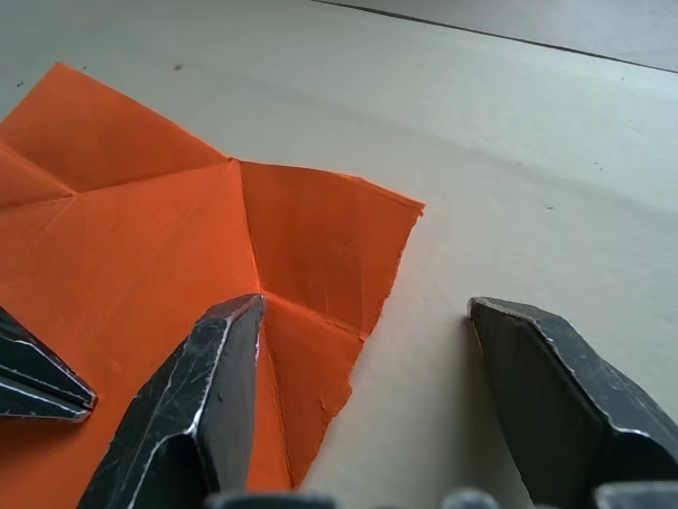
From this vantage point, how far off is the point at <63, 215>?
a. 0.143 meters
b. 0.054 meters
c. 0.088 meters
a

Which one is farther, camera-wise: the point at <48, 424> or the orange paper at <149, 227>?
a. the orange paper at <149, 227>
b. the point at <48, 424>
a

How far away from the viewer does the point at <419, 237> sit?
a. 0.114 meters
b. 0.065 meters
a

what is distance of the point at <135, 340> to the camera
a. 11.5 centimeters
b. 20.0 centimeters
a

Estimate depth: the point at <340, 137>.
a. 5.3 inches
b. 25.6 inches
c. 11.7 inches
a

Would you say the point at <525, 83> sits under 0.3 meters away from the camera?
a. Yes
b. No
a

